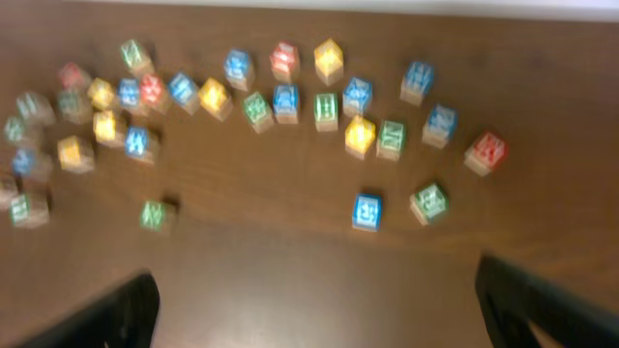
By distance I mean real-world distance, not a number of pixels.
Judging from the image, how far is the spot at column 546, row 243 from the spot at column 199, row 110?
Around 486 mm.
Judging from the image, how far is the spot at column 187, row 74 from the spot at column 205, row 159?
Around 142 mm.
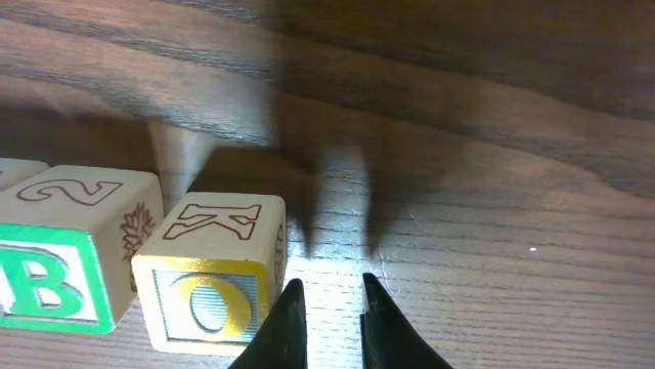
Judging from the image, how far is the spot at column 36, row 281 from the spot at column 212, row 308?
Around 38 mm.
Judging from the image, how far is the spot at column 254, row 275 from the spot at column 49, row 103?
Around 72 mm.
